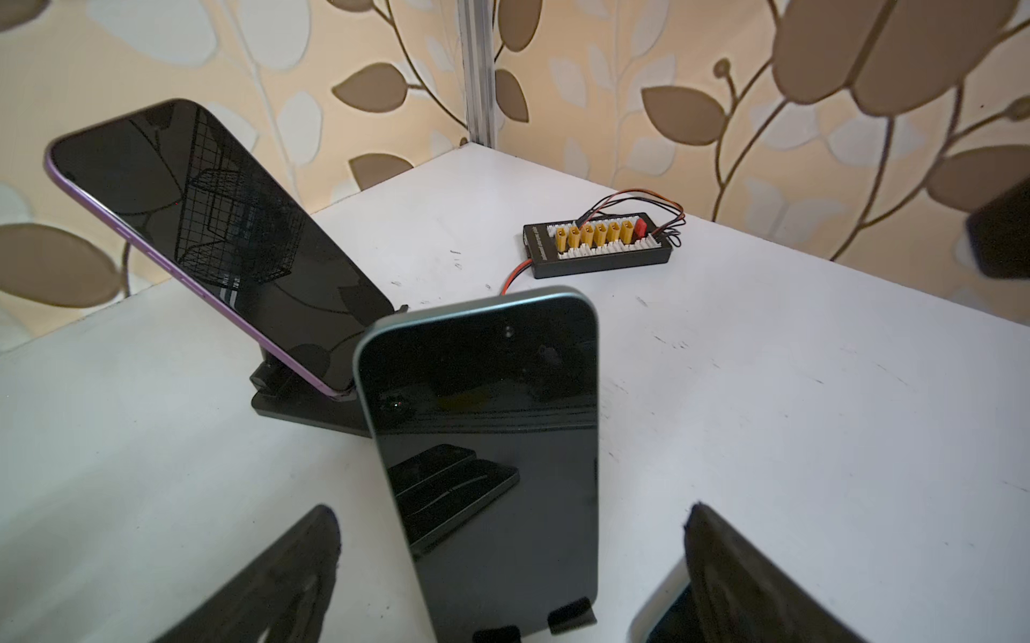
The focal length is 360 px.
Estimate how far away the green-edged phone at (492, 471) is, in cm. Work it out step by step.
True span ~ 7.1 cm
Edges: (391, 490), (599, 452)
Span in the image = sqrt((599 - 391)**2 + (490 - 452)**2) = 211 px
Depth = focal length * true span / span in the image = 360 * 7.1 / 211 = 12.1 cm
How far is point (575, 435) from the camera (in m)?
0.123
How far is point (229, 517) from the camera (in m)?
0.209
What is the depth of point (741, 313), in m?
0.313
